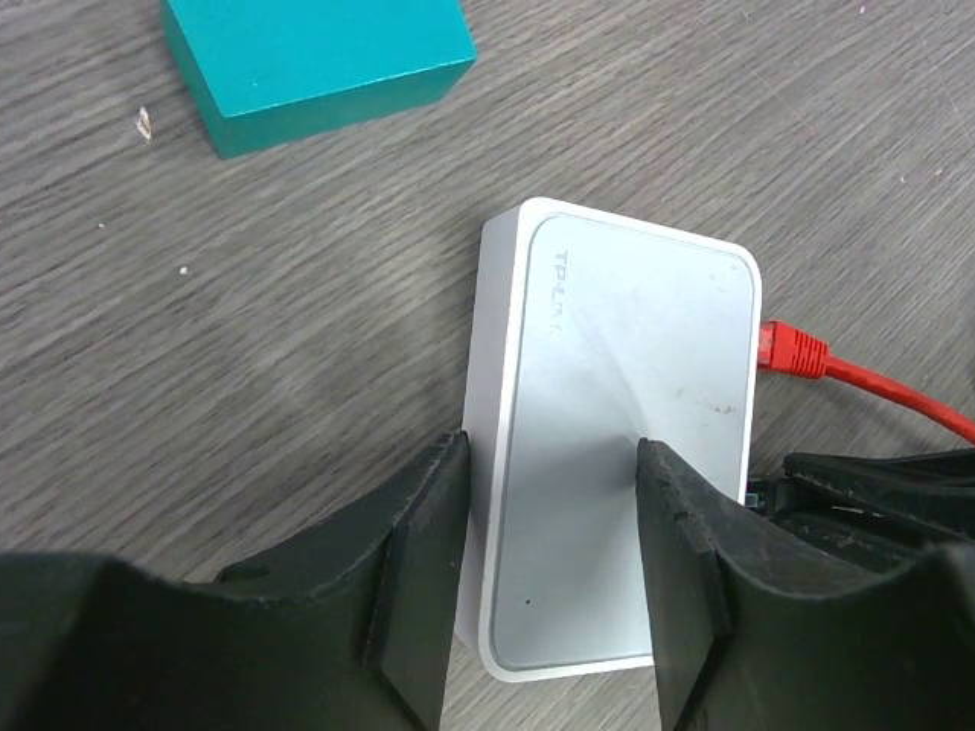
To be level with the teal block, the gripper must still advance 3 centimetres.
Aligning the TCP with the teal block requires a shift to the left.
